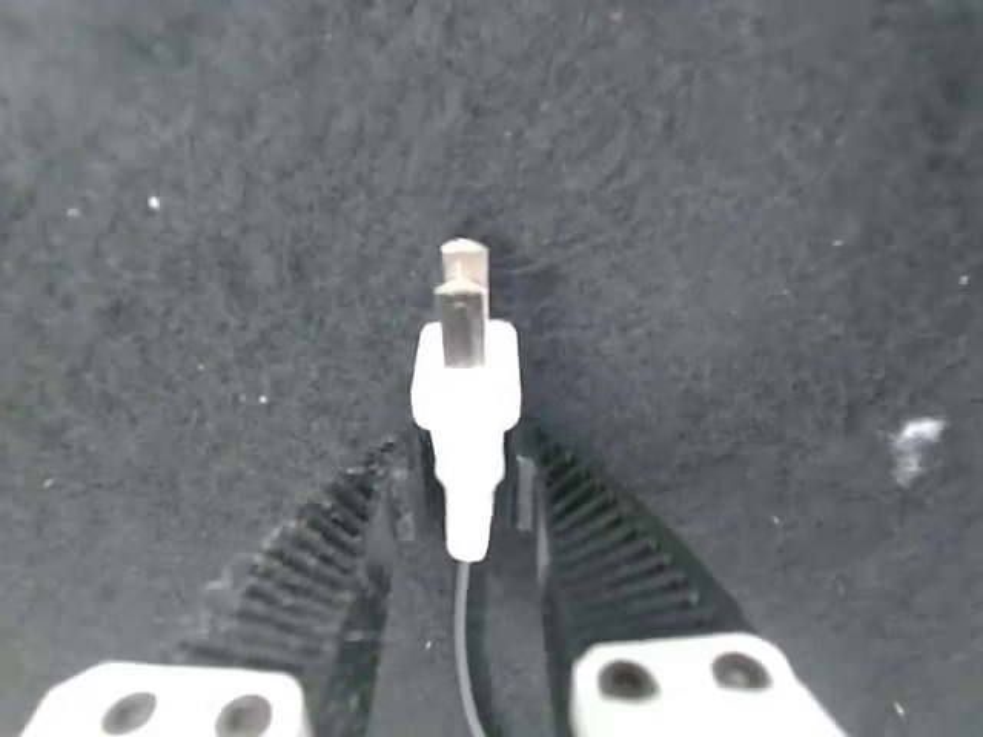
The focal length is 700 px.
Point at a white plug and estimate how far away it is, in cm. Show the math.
Location: (466, 392)
Endpoints: (412, 400), (519, 400)
Size in pixels = 519 − 412 = 107 px
Actual size ≈ 1.6 cm
Depth = focal length × actual size ÷ size in pixels = 700 × 1.6 ÷ 107 = 10.5 cm
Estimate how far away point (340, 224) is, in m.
0.10
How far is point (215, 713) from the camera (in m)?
0.07
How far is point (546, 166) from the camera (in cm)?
10.0
